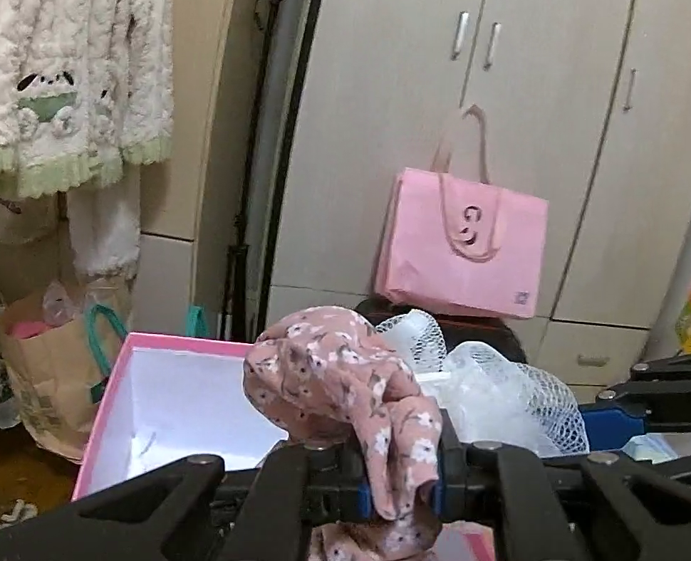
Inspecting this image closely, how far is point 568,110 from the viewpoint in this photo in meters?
1.034

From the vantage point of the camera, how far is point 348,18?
36.95 inches

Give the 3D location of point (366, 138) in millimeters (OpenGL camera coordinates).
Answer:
(39, 282, -1030)

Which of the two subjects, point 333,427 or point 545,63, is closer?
point 333,427

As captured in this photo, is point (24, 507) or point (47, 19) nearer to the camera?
point (47, 19)

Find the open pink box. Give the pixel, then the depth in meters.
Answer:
[164,406], 0.380 meters

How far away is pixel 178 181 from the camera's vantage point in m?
1.141

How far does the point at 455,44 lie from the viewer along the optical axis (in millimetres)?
970

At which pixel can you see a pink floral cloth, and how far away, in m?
(341,384), 0.125 m

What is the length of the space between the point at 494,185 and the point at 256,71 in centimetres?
62.9

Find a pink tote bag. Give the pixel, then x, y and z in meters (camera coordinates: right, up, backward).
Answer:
(463, 255), at (0.226, 0.048, -1.007)

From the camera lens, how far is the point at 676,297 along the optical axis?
3.932ft

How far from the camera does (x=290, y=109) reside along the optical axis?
0.791 m

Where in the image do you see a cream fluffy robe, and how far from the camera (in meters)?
[50, 49], 0.644 meters

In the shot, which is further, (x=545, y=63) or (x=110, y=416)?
(x=545, y=63)

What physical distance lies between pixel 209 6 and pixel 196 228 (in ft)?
1.633

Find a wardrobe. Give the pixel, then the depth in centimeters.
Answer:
[499,70], 99.4 centimeters

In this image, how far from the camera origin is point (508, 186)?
1089 millimetres

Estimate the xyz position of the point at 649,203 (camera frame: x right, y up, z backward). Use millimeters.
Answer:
(731, 195, -1130)

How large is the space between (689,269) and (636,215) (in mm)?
226

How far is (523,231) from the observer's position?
1019 mm

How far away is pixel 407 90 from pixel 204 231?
22.15 inches
